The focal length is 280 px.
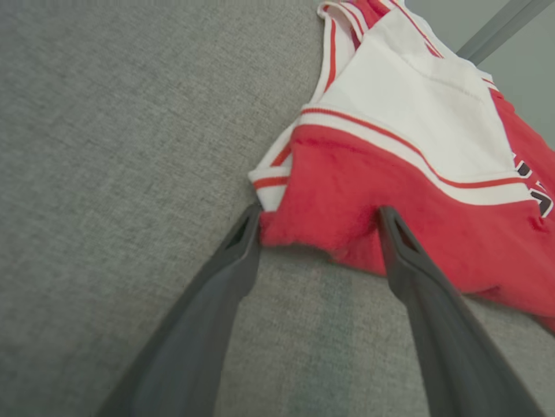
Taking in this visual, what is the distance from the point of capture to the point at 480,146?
6.11 inches

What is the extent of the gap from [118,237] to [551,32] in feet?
2.446

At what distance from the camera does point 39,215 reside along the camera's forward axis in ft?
0.259

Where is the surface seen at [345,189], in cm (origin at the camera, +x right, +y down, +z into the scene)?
(2.4, -0.7, 9.9)

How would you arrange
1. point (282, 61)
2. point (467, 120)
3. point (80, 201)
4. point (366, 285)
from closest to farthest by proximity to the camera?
1. point (80, 201)
2. point (366, 285)
3. point (282, 61)
4. point (467, 120)

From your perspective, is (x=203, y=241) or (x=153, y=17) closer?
(x=203, y=241)

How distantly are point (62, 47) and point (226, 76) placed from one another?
5.4 centimetres

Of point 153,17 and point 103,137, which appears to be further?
point 153,17

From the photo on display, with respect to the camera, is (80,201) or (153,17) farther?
(153,17)

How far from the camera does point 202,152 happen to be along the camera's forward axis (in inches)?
3.98

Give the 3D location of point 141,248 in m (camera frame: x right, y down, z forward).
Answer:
(-0.038, 0.011, 0.084)

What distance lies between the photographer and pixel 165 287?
0.083 m

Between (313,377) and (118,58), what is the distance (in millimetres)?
126

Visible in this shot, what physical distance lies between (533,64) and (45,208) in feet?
2.536

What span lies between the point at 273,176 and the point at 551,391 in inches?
6.74

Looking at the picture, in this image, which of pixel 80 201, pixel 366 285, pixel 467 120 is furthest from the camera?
pixel 467 120

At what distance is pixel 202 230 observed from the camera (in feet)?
0.301

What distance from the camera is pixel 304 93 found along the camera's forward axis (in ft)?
0.432

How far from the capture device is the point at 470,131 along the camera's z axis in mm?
157

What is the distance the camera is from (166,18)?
118 mm

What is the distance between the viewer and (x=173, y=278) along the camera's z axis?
8.5 centimetres

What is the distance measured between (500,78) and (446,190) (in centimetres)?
63.3

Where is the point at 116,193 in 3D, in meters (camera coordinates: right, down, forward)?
(-0.046, -0.005, 0.087)
